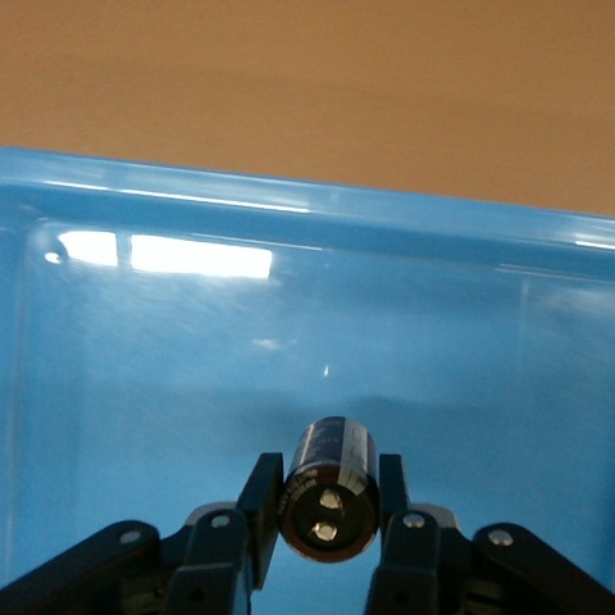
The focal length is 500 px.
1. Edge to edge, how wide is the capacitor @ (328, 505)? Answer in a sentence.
Edge to edge, the capacitor @ (328, 505) spans 2.5 cm.
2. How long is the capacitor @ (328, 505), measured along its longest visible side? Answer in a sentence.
Along its longest axis, the capacitor @ (328, 505) measures 4.4 cm.
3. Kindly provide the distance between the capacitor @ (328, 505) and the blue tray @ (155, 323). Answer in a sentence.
The real-world distance between the capacitor @ (328, 505) and the blue tray @ (155, 323) is approximately 12.6 cm.
